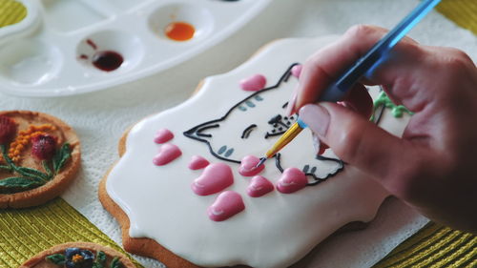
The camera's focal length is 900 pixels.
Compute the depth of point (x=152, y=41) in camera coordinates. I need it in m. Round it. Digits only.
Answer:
0.59
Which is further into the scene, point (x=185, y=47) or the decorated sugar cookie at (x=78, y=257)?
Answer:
point (x=185, y=47)
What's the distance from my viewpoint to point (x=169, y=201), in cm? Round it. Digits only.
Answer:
49
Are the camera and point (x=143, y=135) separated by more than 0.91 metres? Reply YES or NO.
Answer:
NO.
